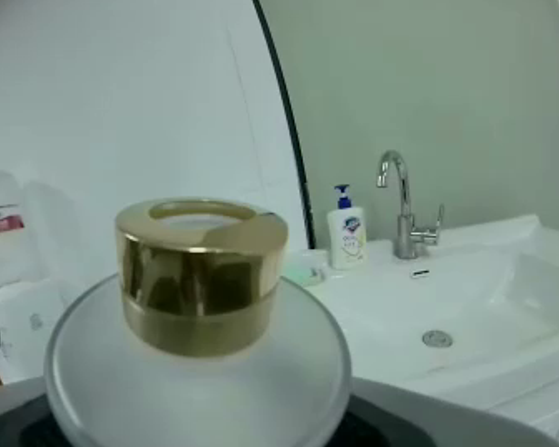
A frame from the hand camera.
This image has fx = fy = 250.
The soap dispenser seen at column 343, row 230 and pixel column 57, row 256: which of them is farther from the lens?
pixel column 57, row 256
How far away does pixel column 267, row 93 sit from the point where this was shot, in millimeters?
680 millimeters
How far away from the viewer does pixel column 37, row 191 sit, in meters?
0.747 meters
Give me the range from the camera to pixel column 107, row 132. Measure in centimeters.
71.1 centimeters
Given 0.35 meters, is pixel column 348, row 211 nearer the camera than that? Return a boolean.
false
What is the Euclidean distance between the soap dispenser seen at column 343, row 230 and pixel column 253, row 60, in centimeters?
52.5 centimeters
